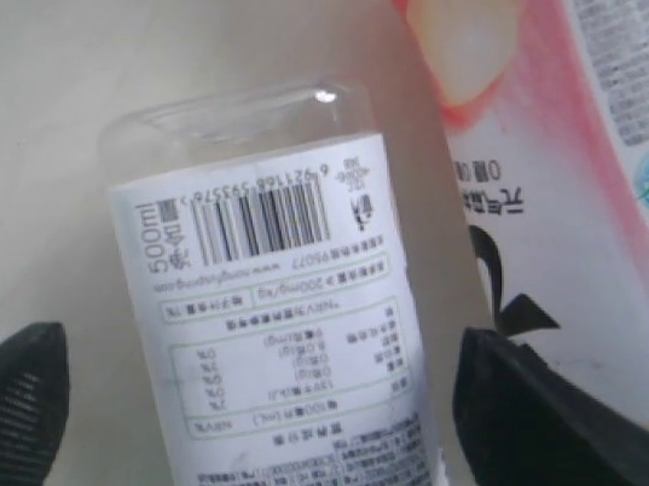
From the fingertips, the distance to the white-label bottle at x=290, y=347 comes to 0.7 cm.
